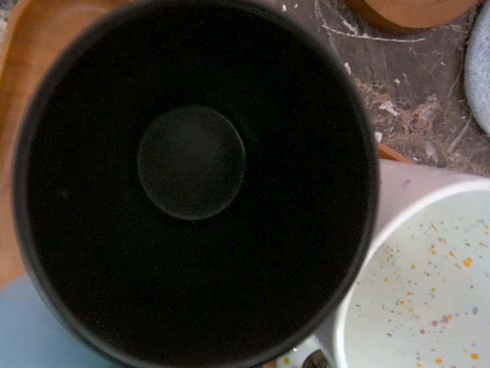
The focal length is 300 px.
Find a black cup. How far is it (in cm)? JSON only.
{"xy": [195, 165], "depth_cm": 15.7}
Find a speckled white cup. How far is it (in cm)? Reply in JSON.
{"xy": [437, 320], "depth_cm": 14.5}
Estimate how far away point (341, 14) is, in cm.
16.7
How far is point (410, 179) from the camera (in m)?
0.105
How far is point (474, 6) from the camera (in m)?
0.181
